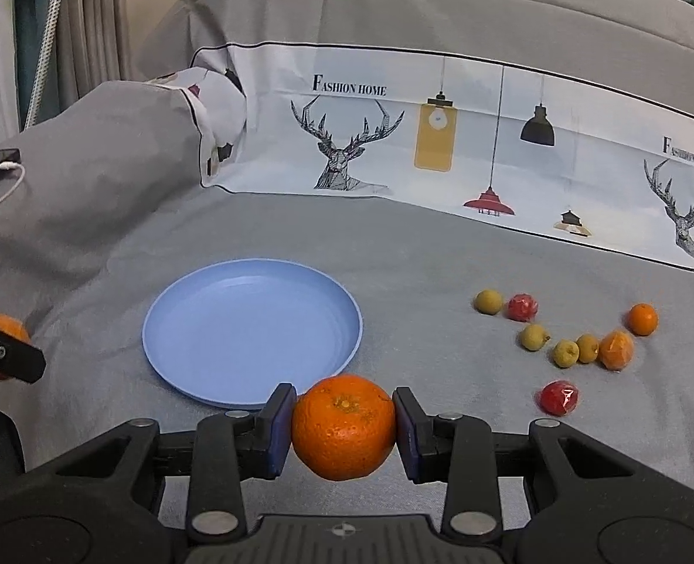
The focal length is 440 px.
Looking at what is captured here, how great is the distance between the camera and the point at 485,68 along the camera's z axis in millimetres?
641

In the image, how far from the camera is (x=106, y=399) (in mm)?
330

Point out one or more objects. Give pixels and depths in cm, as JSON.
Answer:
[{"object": "plate", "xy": [254, 332], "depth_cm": 41.2}, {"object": "deer-print pillow", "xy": [468, 147], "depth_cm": 68.8}]

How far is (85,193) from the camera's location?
0.423 m

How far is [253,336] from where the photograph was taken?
0.406 metres

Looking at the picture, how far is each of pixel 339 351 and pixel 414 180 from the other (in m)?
0.407

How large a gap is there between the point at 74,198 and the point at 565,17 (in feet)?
2.537

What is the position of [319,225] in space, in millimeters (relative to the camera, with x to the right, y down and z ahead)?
(-38, -78, 599)

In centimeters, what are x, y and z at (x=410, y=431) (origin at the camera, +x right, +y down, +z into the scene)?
(1.6, 3.8, 10.6)

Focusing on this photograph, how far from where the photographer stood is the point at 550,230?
2.015ft

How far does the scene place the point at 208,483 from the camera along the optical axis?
67 millimetres

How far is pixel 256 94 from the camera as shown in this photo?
72.8 cm

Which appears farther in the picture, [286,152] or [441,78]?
[286,152]

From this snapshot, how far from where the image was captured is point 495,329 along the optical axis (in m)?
0.433

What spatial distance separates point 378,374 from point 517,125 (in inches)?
20.02

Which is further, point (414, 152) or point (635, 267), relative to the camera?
point (414, 152)

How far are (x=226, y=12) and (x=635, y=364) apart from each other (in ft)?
2.806

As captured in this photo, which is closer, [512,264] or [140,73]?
[512,264]
